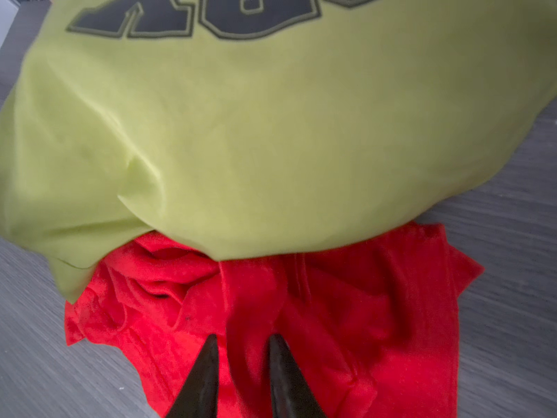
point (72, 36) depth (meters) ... 0.072
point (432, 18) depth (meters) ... 0.072
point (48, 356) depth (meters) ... 0.193
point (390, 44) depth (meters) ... 0.072
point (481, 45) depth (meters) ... 0.074
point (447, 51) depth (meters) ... 0.073
